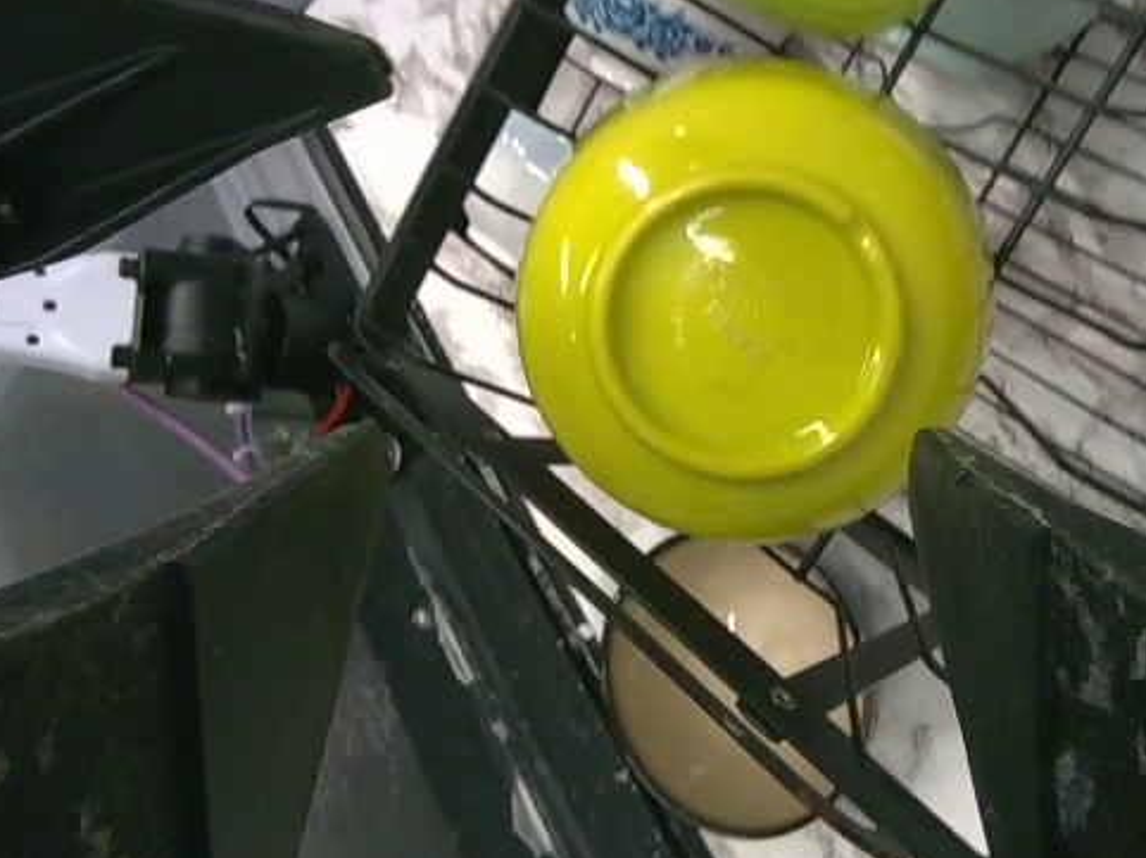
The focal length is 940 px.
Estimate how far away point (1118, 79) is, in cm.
36.6
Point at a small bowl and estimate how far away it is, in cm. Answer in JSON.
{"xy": [688, 759], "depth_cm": 39.4}
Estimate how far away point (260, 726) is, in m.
0.105
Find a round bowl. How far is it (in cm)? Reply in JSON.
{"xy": [757, 281], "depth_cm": 17.3}
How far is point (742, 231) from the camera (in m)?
0.172
